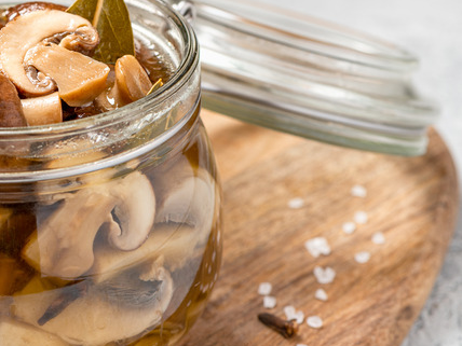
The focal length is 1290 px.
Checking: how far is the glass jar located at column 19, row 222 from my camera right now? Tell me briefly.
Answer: Looks like 31.5 centimeters.
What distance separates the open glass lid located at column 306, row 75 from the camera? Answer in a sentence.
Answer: It's roughly 43.0 centimeters from the lens.
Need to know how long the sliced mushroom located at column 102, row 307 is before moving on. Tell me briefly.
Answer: Maybe 4.0 centimeters.
